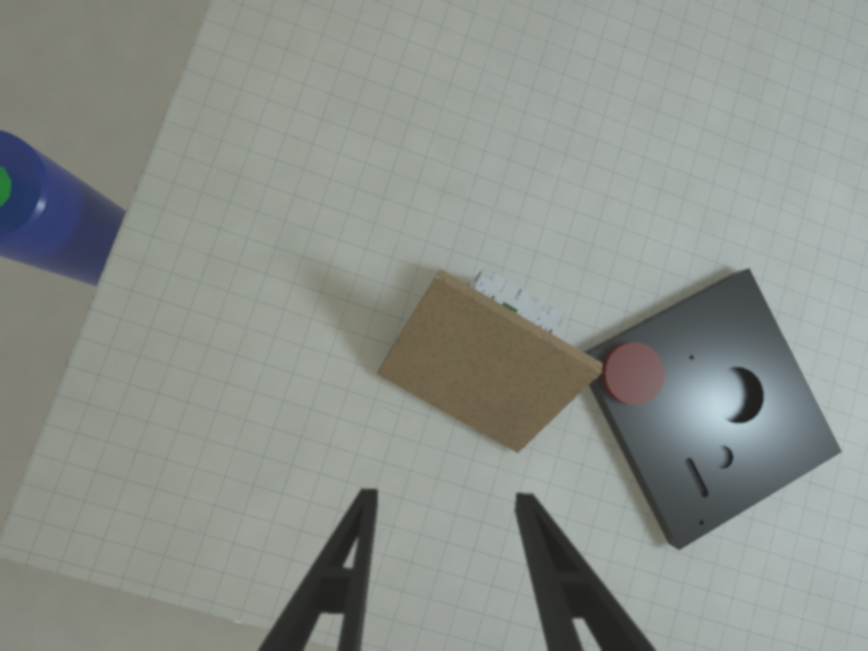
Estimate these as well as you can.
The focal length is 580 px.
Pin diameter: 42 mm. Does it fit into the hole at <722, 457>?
no

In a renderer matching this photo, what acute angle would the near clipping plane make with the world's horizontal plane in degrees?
9 deg

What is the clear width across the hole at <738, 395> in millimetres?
49 mm

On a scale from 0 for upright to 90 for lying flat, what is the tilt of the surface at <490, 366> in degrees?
43 deg

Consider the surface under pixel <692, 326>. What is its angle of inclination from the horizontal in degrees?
0 deg

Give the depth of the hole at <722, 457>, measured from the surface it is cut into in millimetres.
5 mm

